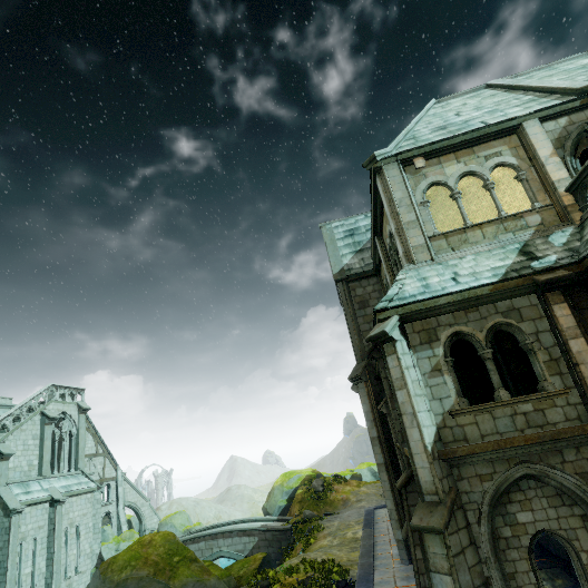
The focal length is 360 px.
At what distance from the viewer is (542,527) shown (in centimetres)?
733

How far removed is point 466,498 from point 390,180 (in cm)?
927

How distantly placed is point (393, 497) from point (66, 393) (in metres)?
25.6

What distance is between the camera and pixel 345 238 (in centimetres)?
2296

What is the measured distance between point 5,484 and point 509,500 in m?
27.0

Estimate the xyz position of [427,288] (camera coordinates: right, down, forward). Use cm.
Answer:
(349, -10, 940)

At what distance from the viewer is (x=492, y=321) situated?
28.9 feet

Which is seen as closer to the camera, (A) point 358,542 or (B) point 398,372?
(B) point 398,372

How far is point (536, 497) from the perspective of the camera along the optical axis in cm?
755

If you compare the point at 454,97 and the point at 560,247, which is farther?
the point at 454,97

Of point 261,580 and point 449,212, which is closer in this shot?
point 261,580

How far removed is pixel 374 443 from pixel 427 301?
35.5 ft

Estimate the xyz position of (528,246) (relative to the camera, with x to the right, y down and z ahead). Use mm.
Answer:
(6355, -1245, 9823)

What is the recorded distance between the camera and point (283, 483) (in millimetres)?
34508

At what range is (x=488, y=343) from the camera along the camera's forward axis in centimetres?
871

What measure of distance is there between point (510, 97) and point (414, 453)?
14474 millimetres

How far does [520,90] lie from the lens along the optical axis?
1513cm

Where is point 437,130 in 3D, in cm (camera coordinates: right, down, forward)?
(535, -603, 1381)

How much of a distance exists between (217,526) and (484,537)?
2985cm

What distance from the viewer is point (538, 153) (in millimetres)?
11157

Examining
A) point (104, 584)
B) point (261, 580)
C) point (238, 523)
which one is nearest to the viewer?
point (104, 584)

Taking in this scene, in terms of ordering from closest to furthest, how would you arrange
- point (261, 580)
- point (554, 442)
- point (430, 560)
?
point (430, 560), point (554, 442), point (261, 580)

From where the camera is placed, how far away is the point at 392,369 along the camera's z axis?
8.75 meters
